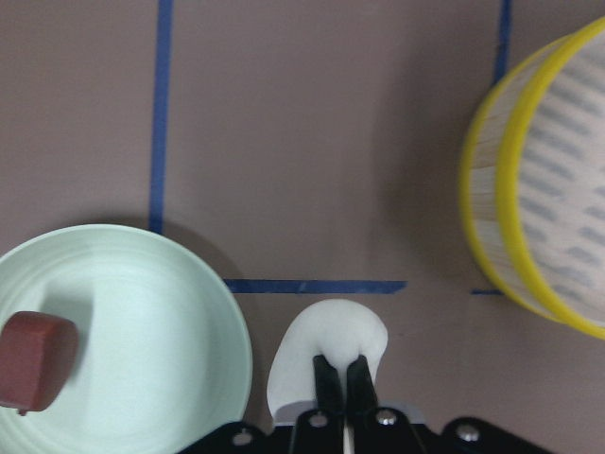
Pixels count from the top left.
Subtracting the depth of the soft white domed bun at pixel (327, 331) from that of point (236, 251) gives 14.3 centimetres.
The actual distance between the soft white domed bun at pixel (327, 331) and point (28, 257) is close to 22.2 centimetres.
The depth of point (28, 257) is 28.8 centimetres.
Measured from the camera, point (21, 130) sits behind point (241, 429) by 19.2 centimetres.
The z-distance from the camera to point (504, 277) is 30.9 centimetres.
